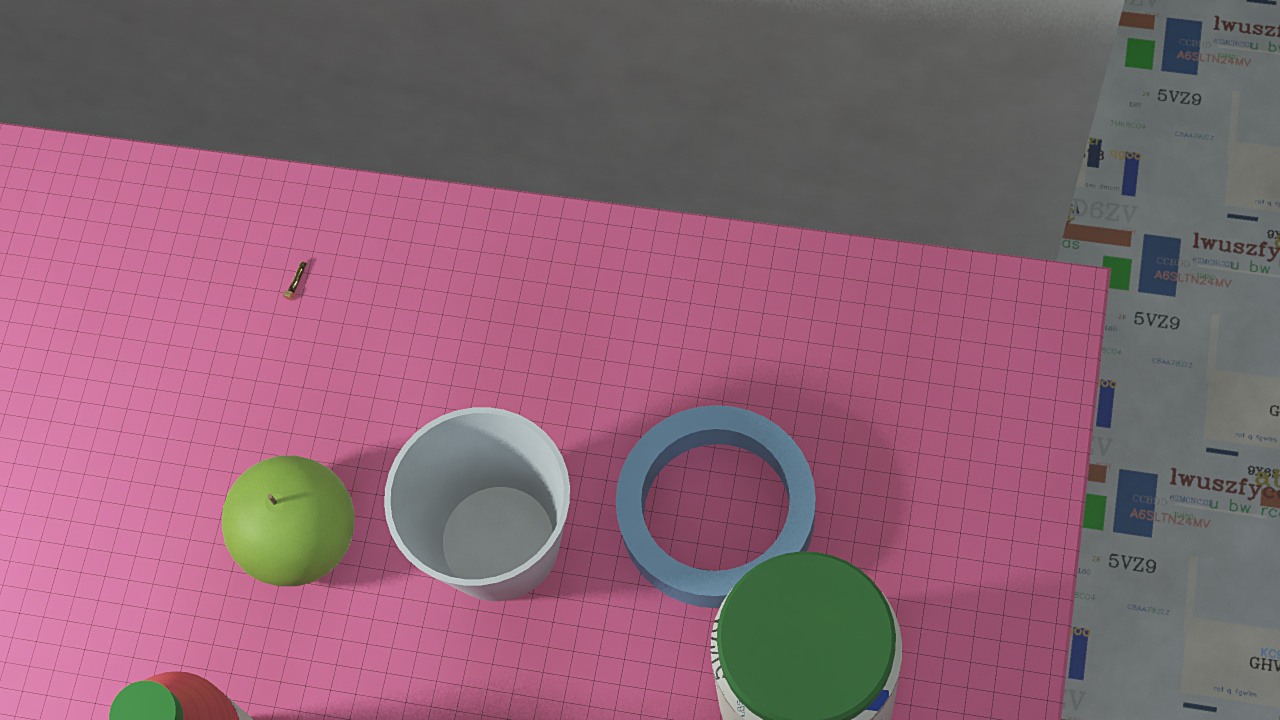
Is the jar seen at (806, 643) or is pixel (829, 274) the farther one from the camera? Return JSON.
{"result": "pixel (829, 274)"}
Is the camera more than 20 inches away from the cup seen at (480, 502)? Return JSON.
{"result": true}
Next, the distance between the bolt seen at (295, 282) and the jar seen at (806, 643). Report lengths in inches. No need to be exact. Return JSON.
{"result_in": 15}
What is the distance between the camera and the bolt seen at (295, 282)? Report lengths in inches. No need to be exact. Return JSON.
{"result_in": 46}
What's the 3D distance the cup seen at (480, 502) to pixel (800, 496)? Report lengths in inches. No need to be exact. Return JSON.
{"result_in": 7}
